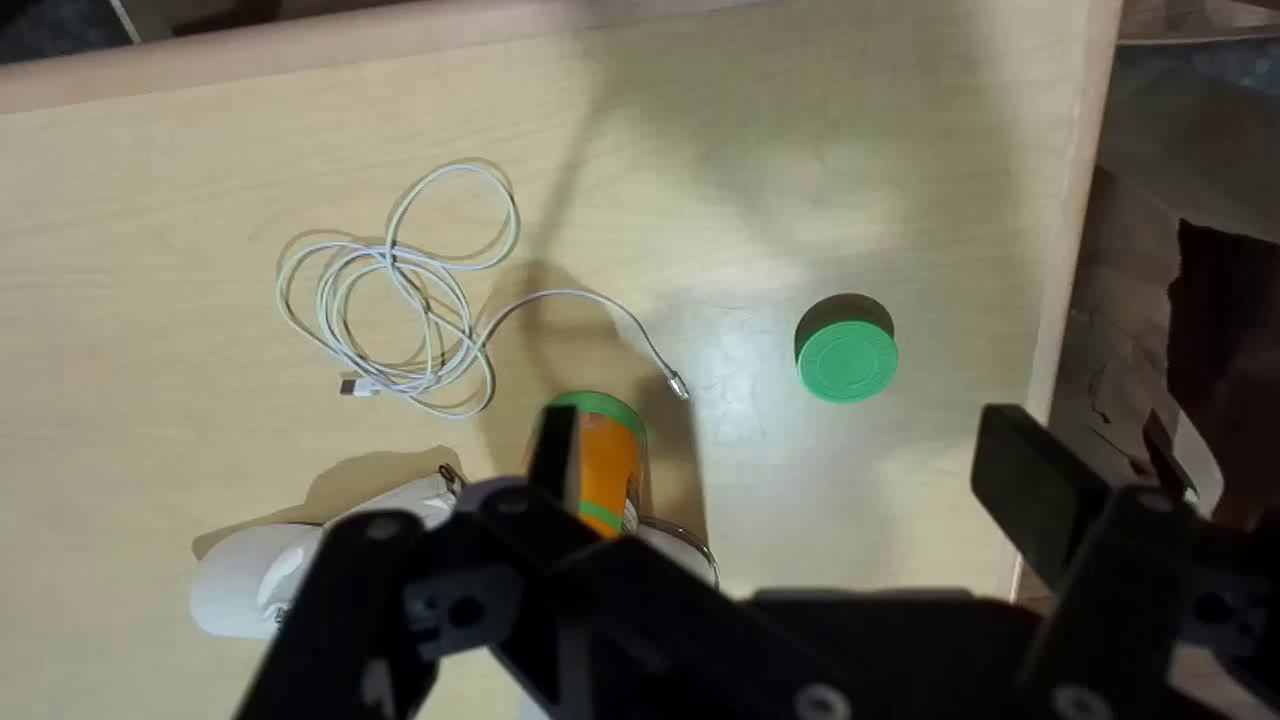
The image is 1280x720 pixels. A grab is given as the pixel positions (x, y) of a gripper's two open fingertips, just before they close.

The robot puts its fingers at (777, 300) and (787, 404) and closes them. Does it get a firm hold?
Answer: No

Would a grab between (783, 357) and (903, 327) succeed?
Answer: Yes

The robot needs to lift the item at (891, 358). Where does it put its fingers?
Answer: [[784, 370], [907, 331]]

